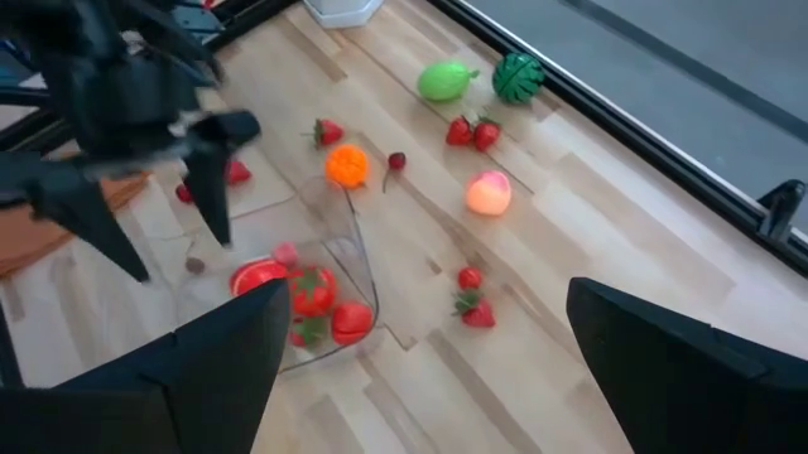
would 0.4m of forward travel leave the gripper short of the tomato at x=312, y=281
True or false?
false
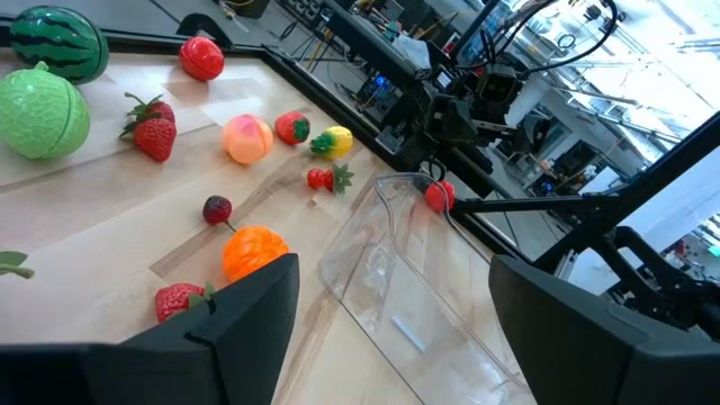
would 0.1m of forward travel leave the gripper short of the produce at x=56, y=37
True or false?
true
